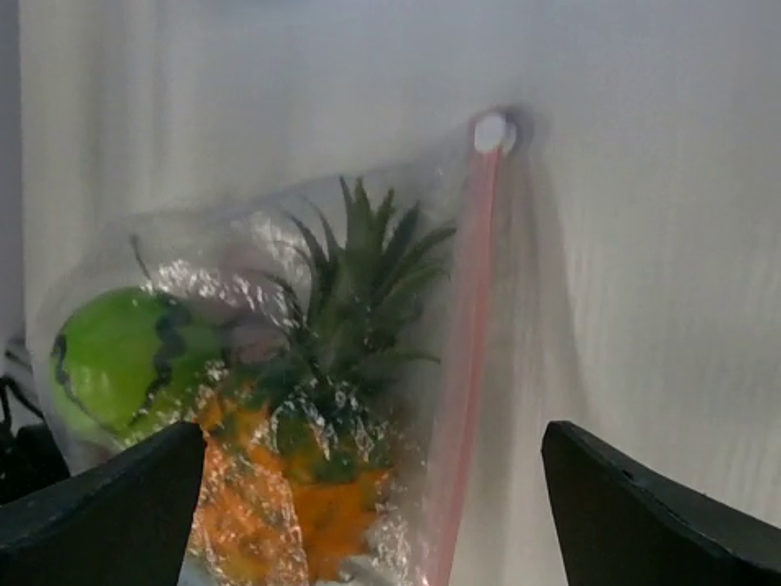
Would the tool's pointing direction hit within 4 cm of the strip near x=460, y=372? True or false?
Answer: false
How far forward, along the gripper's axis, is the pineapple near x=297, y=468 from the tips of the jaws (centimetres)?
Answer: 4.7 cm
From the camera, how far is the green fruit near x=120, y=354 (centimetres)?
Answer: 29.0 cm
